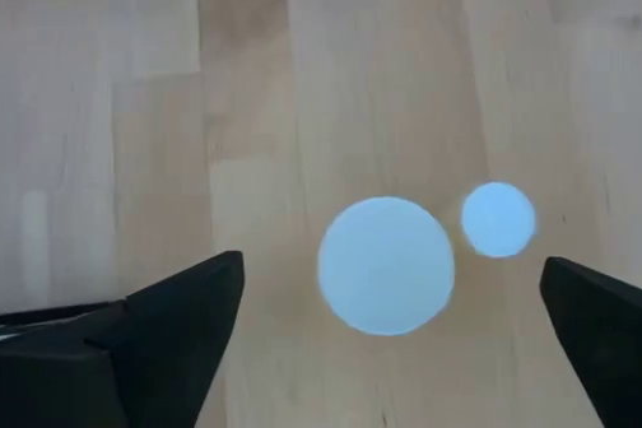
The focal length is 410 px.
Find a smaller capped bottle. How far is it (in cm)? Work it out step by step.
Position in the image: (498, 219)
Endpoints: (461, 219), (535, 219)
Size in pixels = 535 - 461 = 74 px
Real size: about 2.6 cm
Depth = focal length * real size / size in pixels = 410 * 2.6 / 74 = 14.4 cm
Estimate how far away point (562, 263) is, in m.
0.098
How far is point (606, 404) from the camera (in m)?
0.082
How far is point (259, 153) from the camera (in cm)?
20.7
